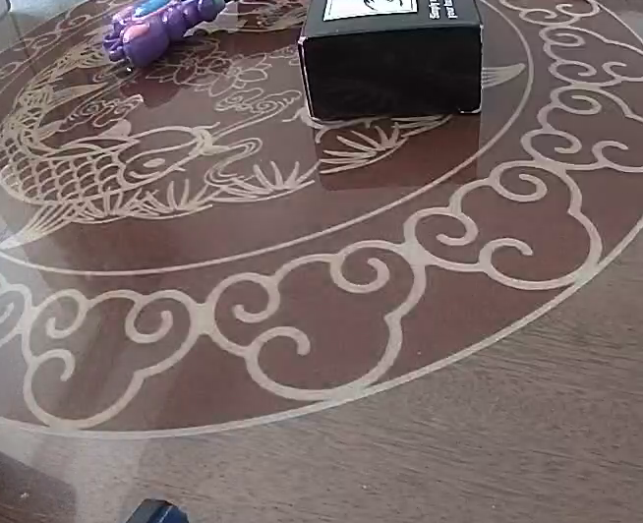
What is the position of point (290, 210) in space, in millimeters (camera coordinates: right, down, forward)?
(-9, -15, 174)

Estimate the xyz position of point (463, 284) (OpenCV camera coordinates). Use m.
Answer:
(0.035, 0.006, 0.146)

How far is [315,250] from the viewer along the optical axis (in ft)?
0.532

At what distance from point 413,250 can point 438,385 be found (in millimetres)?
41

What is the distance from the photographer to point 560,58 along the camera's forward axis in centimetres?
21.6

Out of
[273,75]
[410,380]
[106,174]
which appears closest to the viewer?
[410,380]

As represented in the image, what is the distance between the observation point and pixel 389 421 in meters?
0.125

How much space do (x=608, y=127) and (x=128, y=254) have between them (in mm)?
157

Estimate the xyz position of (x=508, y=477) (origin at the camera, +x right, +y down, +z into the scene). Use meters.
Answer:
(0.037, 0.043, 0.111)

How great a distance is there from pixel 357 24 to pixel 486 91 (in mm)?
54

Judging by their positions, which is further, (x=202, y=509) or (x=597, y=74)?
(x=597, y=74)

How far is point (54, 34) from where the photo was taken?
0.320 m

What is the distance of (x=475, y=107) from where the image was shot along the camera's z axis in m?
0.192

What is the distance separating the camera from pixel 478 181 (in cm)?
17.1

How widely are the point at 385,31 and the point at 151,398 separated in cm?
12.4

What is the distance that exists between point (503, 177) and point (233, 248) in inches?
3.16

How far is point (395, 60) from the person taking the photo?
18.2cm

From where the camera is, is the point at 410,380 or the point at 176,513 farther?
the point at 410,380

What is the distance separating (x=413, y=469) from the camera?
0.116 meters

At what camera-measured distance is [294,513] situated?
114 millimetres

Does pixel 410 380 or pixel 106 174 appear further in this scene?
pixel 106 174

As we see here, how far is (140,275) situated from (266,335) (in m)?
0.047

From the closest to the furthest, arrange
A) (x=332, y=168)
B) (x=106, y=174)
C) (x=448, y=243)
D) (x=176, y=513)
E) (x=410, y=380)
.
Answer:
1. (x=176, y=513)
2. (x=410, y=380)
3. (x=448, y=243)
4. (x=332, y=168)
5. (x=106, y=174)
